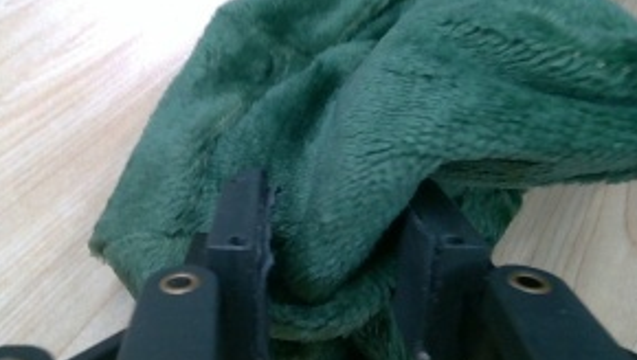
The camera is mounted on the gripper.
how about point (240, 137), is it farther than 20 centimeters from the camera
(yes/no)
No.
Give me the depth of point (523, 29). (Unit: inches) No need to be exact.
Looks like 3 inches.
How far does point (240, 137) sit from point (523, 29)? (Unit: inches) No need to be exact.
Just about 2 inches.
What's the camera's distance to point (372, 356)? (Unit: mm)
Its depth is about 102 millimeters.
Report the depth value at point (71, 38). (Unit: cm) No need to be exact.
Depth: 21 centimeters.
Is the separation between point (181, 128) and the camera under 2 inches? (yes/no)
No.
